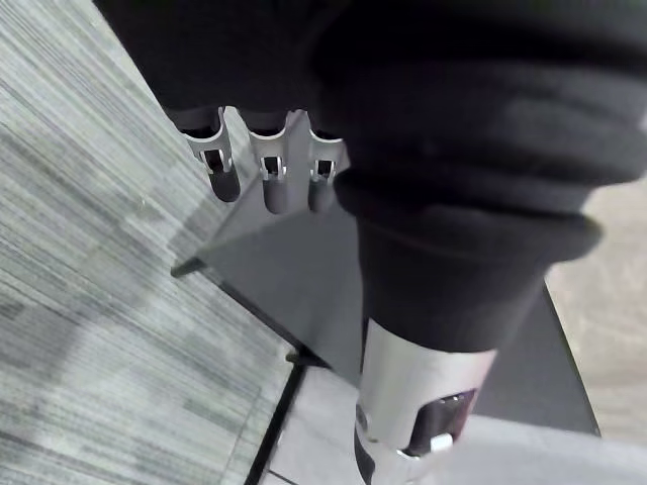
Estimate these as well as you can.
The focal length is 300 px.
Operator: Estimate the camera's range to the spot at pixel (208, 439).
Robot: I'd say 65.4 centimetres.
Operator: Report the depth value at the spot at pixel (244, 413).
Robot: The spot at pixel (244, 413) sits about 71.4 centimetres away.
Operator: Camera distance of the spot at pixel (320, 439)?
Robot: The spot at pixel (320, 439) sits about 73.9 centimetres away.
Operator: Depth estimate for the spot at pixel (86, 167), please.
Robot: It's 54.3 centimetres away.
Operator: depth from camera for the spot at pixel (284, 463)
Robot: I'd estimate 75.7 centimetres.
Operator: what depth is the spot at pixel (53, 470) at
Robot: About 47.0 centimetres.
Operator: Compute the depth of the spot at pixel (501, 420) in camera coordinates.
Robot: Around 52.6 centimetres.
